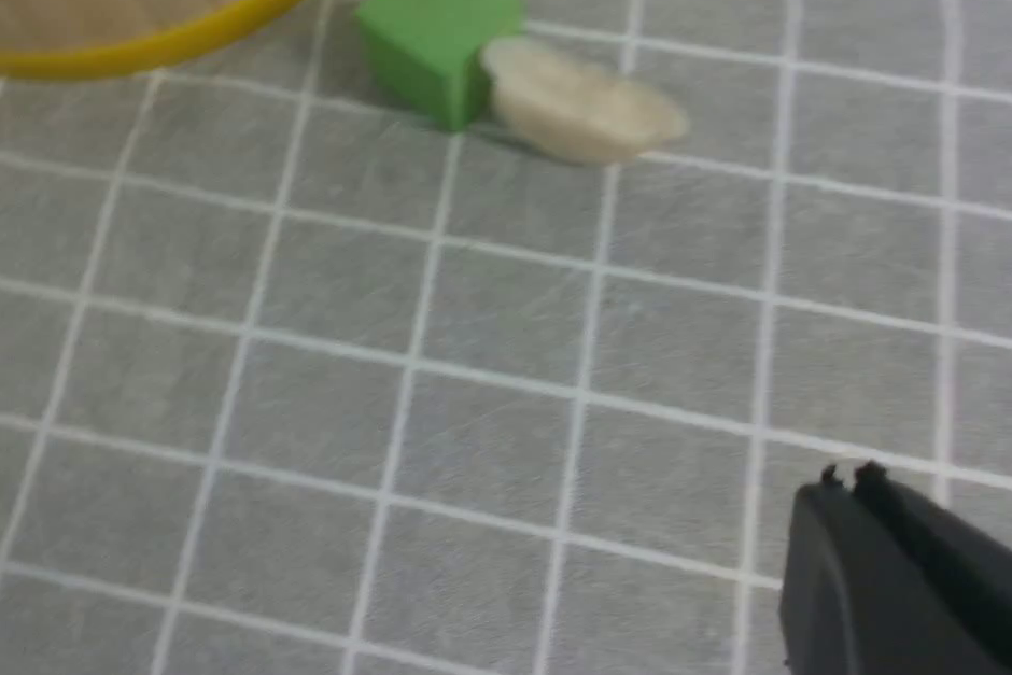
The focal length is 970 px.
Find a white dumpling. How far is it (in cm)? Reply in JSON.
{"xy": [581, 112], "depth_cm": 27.7}
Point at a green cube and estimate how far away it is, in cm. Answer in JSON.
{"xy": [443, 8], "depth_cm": 27.5}
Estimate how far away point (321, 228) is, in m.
0.29
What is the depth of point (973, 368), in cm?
27.0
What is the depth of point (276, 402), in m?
0.28
